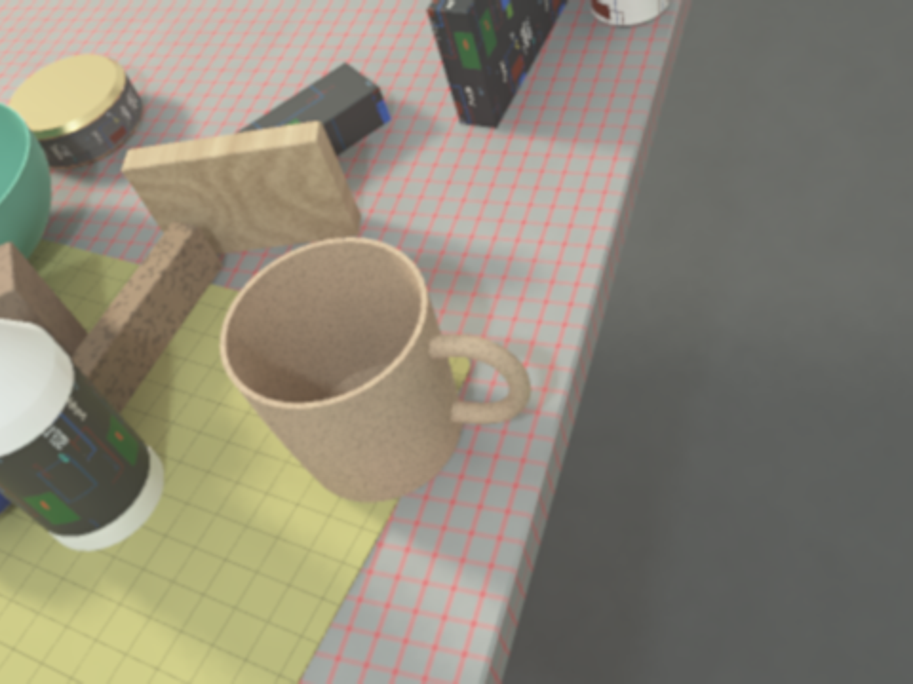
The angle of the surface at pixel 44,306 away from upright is 0 degrees.
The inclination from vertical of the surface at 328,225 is 0 degrees.
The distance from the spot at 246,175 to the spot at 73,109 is 192 mm.
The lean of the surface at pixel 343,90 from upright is 90 degrees.
